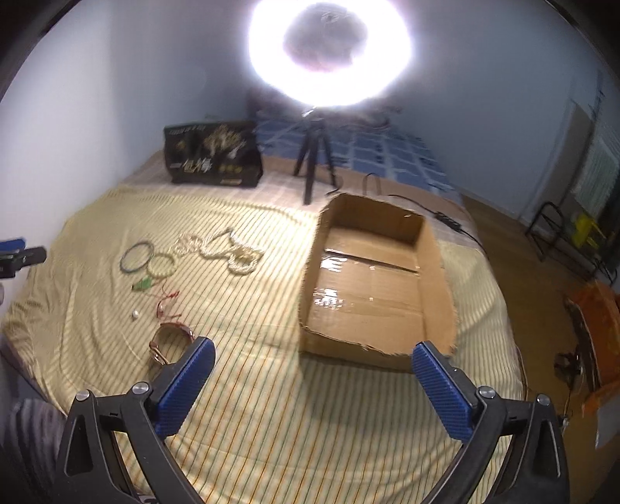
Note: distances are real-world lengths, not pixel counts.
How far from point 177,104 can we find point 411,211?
0.831 m

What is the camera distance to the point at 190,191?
47.2 centimetres

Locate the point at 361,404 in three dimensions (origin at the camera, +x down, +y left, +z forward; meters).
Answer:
(0.144, -0.054, 0.221)

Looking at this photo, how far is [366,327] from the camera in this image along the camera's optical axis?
0.928 ft

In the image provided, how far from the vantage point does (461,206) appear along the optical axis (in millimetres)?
606

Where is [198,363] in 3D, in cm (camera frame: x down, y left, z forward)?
(4.0, 4.8, 8.8)

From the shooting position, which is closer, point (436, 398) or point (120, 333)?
point (436, 398)

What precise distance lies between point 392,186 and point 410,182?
144 mm

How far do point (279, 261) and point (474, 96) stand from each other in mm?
1804

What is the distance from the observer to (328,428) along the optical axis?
0.202m

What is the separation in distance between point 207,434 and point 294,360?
0.129 meters

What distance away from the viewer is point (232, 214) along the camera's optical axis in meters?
0.417

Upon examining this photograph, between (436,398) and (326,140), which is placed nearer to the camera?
(436,398)

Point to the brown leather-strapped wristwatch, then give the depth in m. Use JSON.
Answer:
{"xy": [171, 341], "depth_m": 0.244}

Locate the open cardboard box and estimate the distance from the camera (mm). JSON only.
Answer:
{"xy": [436, 248], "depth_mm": 322}

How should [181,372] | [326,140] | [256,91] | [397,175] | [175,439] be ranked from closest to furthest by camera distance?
[181,372] → [175,439] → [326,140] → [397,175] → [256,91]

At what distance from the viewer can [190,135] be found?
0.422 meters

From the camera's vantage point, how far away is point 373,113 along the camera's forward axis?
964mm

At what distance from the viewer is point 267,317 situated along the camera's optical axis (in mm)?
285
